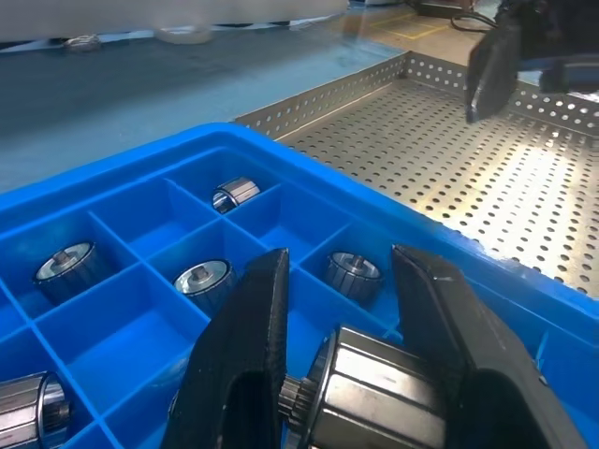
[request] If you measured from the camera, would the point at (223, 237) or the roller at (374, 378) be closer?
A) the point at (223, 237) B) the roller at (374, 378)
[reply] B
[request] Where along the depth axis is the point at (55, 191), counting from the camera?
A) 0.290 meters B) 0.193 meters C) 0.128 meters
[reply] B
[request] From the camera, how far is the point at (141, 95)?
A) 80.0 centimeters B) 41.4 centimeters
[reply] B
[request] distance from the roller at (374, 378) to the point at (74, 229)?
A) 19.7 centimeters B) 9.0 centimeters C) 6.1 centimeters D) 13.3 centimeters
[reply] A
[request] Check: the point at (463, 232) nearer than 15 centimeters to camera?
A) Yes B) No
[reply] B
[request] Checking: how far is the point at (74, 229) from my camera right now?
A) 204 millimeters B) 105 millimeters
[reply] A
